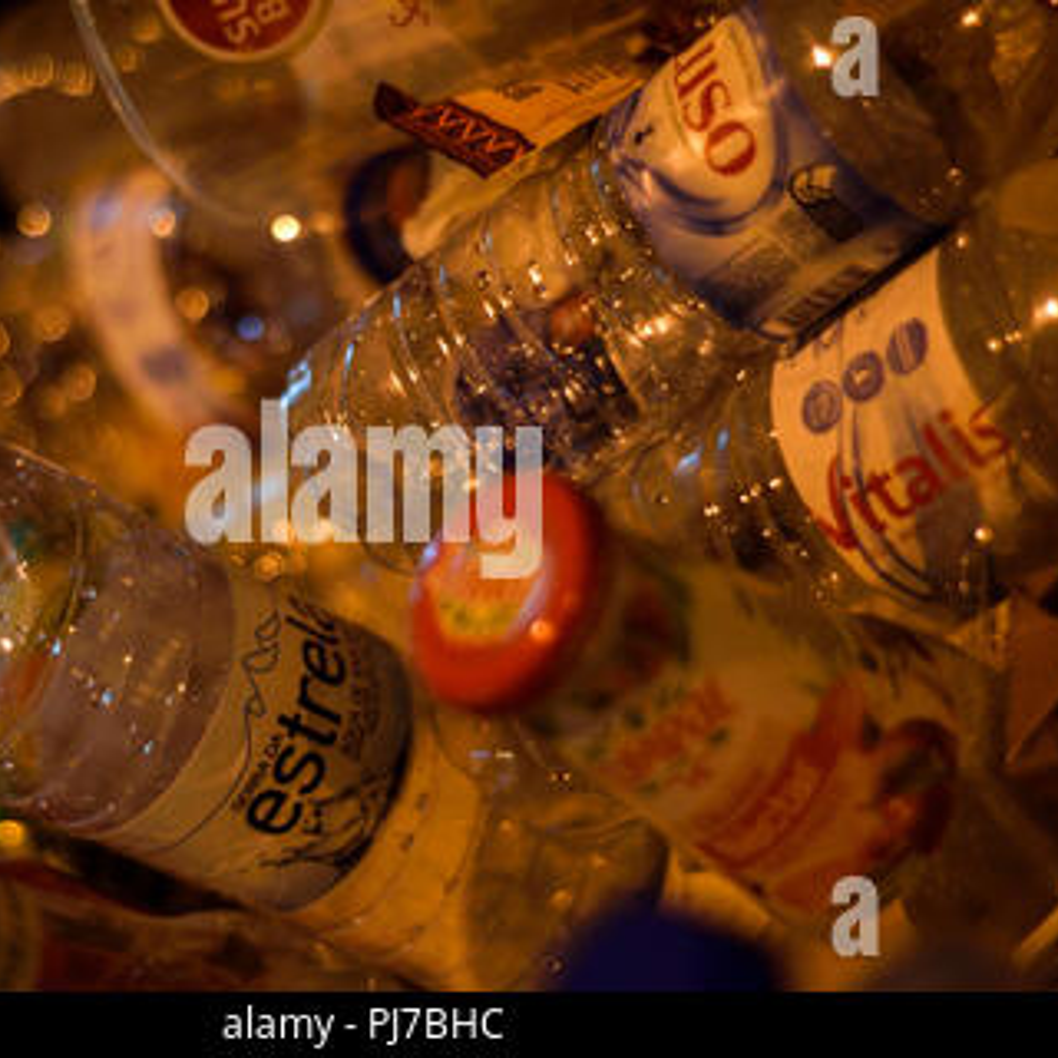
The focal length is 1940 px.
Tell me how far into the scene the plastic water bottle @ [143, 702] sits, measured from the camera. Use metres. 0.376 metres
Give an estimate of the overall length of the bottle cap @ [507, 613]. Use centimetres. 3.8 centimetres
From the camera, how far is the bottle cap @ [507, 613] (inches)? 11.8 inches
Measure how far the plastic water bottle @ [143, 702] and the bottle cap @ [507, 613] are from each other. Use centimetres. 10.2 centimetres
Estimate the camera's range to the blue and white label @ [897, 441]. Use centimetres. 34.3 centimetres
